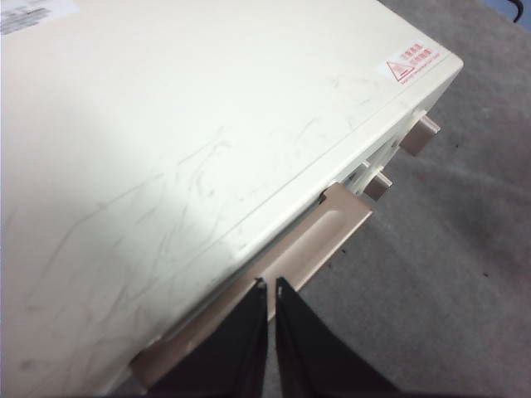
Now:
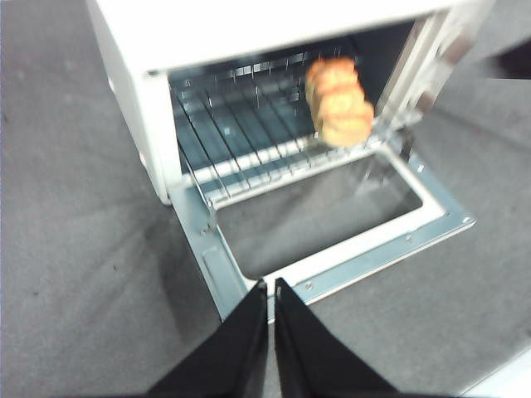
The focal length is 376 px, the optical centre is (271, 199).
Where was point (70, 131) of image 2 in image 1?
out of view
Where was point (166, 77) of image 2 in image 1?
out of view
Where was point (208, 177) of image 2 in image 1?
out of view
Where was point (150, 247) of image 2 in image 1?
out of view
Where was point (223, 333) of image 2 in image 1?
on the gripper
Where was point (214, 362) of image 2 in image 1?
on the gripper
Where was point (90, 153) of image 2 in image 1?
out of view
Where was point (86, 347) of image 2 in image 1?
out of view
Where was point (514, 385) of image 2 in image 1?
out of view
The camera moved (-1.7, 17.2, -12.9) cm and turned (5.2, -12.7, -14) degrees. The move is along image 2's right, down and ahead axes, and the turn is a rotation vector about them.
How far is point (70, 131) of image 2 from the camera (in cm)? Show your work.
Match in image 1: out of view, so can't triangulate
Depth by eye ≈ 46.5 cm
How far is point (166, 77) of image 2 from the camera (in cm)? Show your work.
Match in image 1: out of view, so can't triangulate
Depth by eye ≈ 26.6 cm
